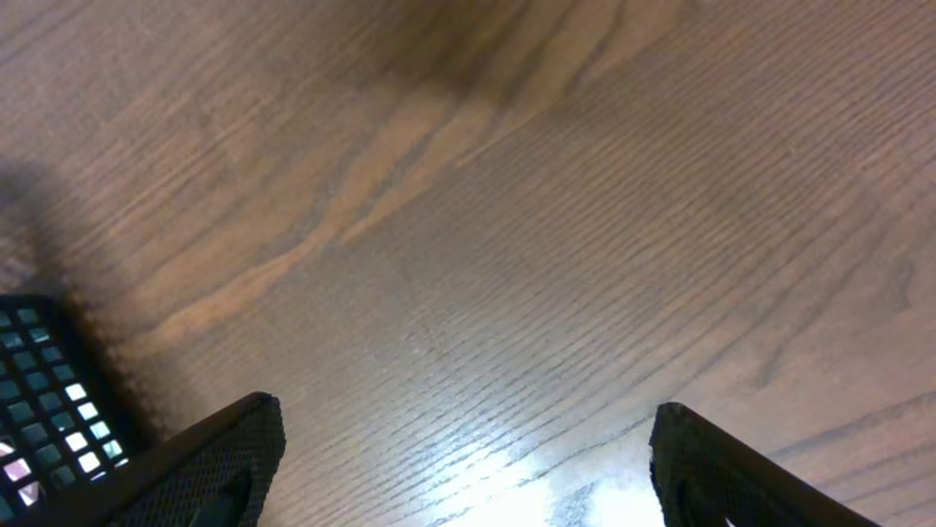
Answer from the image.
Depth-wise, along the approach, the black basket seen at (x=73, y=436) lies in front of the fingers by 11 centimetres.
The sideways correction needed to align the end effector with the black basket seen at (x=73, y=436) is 20 centimetres to the left.
